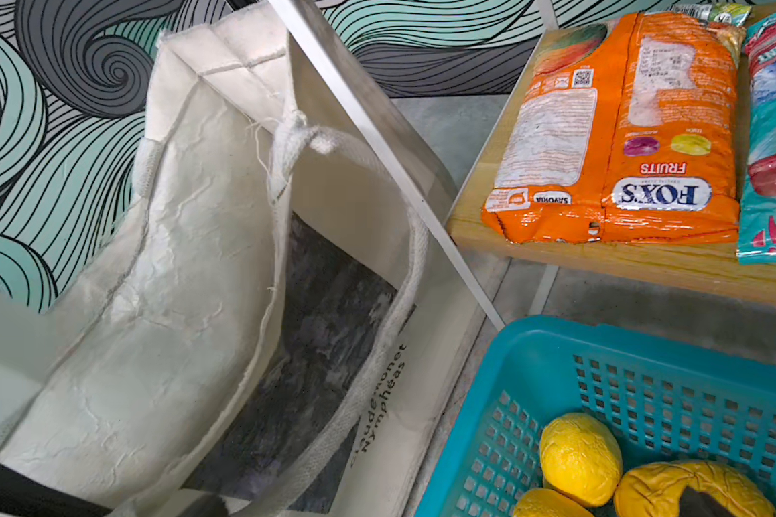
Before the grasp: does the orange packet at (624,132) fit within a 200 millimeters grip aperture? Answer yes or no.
Yes.
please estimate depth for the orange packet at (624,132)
It's roughly 24.3 centimeters from the lens.
